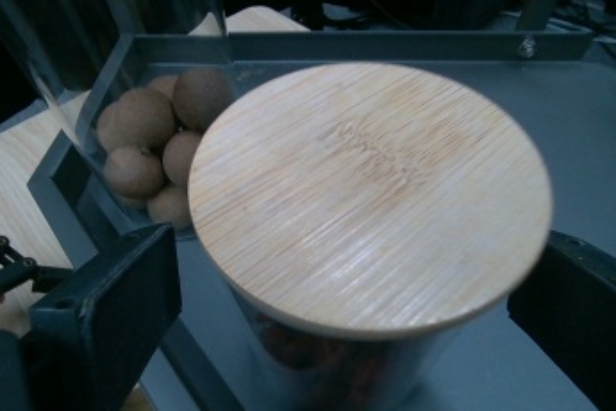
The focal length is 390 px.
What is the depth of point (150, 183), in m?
0.147
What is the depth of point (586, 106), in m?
0.211
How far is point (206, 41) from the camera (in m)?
0.117
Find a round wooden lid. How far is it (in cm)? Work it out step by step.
Position in the image: (372, 199)
Opposite edges: (190, 201), (550, 201)
Size in the image = 550 - 190 = 360 px
Real size ≈ 6.4 cm
Distance = focal length * real size / size in the image = 390 * 6.4 / 360 = 6.9 cm
